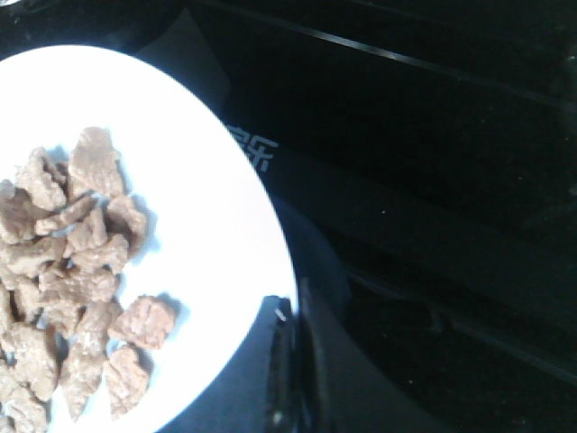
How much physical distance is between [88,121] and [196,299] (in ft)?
0.216

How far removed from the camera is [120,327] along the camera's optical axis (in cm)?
13.9

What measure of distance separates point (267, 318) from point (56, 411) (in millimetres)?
94

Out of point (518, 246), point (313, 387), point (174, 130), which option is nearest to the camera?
point (313, 387)

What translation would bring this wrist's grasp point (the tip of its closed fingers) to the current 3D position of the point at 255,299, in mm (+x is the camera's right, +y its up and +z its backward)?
(-12, 5, -11)

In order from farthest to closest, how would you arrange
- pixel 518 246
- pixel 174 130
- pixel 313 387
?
pixel 518 246 > pixel 174 130 > pixel 313 387

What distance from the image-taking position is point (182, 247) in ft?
0.451

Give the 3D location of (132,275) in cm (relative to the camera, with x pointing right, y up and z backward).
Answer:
(-4.9, -2.2, -14.3)

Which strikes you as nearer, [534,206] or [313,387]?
[313,387]

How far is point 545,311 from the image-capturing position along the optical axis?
0.553 feet

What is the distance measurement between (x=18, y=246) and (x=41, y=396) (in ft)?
0.158

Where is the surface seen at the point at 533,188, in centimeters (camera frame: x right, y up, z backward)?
(9.9, 0.7, -17.9)

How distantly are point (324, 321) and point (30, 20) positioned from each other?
0.272 meters

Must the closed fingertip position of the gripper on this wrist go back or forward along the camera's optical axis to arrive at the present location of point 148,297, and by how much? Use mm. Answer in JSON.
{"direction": "forward", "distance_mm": 23}

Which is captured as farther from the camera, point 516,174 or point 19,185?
point 516,174

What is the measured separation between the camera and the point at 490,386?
16.6cm

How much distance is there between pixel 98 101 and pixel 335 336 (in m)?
0.101

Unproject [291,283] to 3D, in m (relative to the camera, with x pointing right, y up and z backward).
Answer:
(0.001, -0.019, -0.109)

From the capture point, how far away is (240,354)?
84mm

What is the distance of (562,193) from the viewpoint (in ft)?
0.577

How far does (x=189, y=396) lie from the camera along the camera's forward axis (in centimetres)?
13.5

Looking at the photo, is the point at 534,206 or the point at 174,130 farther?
the point at 534,206

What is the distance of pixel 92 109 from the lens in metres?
0.139

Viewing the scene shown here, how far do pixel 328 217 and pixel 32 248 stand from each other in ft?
0.371

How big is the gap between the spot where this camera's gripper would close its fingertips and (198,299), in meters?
0.035

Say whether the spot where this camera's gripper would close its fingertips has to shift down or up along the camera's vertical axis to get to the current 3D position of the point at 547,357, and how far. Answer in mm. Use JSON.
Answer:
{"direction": "down", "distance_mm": 24}

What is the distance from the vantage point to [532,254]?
174 mm
